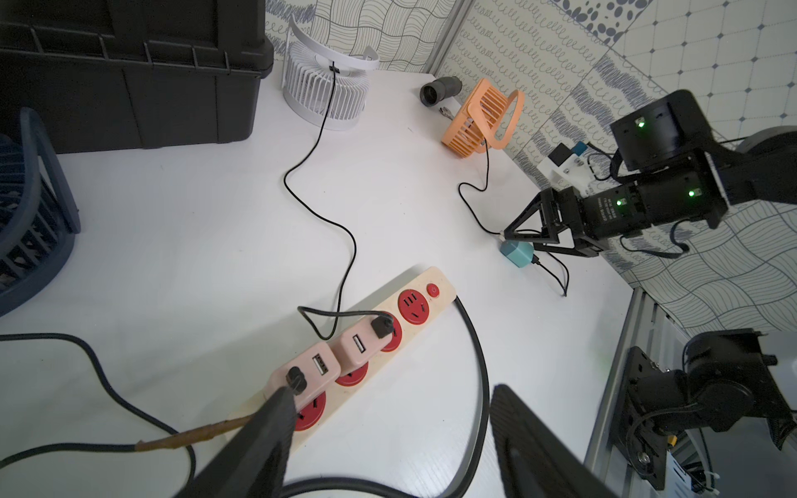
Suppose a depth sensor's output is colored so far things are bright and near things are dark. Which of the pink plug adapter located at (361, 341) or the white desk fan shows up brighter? the white desk fan
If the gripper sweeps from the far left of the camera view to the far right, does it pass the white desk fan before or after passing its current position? before
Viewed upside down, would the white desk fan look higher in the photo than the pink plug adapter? no
